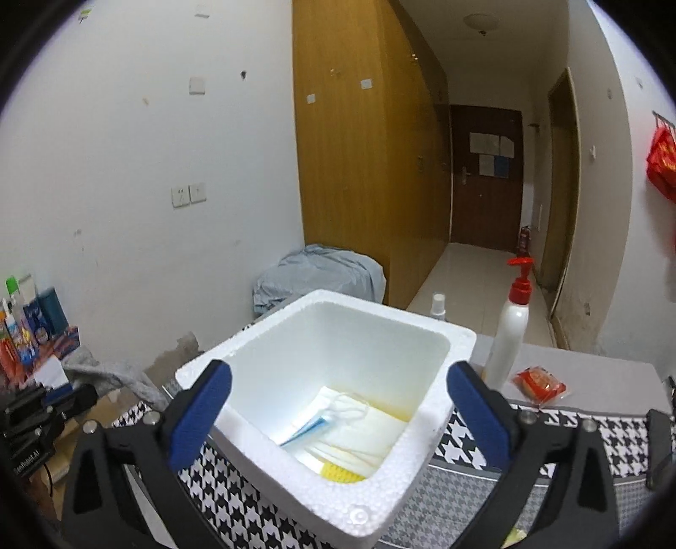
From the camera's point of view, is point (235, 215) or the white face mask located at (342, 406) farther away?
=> point (235, 215)
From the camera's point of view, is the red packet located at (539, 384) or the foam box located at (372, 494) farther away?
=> the red packet
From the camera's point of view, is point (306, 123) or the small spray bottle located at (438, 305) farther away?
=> point (306, 123)
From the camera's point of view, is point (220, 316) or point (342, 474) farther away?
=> point (220, 316)
